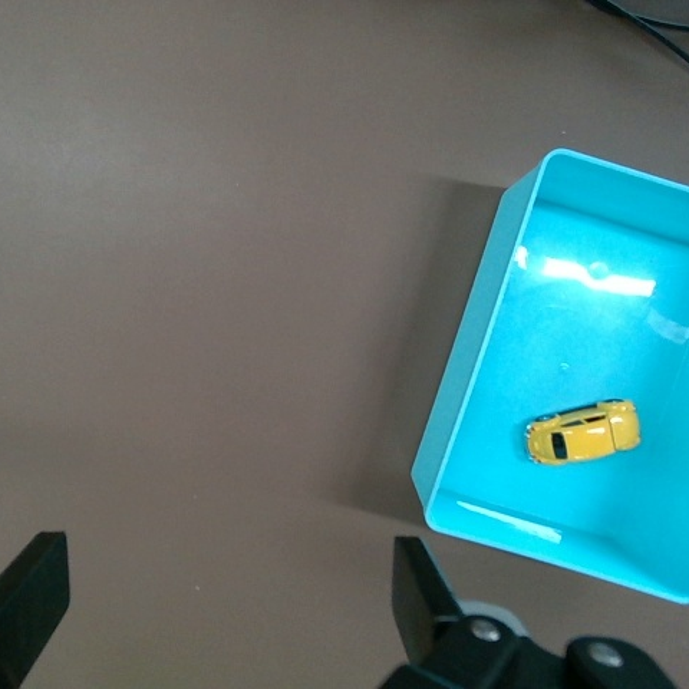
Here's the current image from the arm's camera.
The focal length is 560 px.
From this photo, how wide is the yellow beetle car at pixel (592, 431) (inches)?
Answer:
1.9 inches.
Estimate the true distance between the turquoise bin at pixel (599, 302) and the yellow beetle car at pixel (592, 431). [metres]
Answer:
0.126 metres.
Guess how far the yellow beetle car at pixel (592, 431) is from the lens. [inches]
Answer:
20.3 inches.
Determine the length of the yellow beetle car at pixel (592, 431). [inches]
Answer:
4.1 inches.
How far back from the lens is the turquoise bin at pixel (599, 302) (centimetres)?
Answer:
53.8 centimetres.
